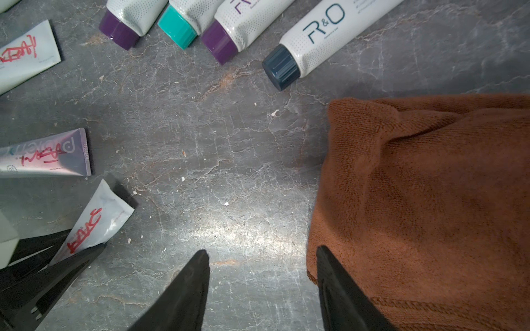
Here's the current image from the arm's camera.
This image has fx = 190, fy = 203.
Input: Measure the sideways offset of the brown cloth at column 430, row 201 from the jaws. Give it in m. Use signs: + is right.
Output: +0.114
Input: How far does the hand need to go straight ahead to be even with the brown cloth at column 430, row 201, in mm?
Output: 40
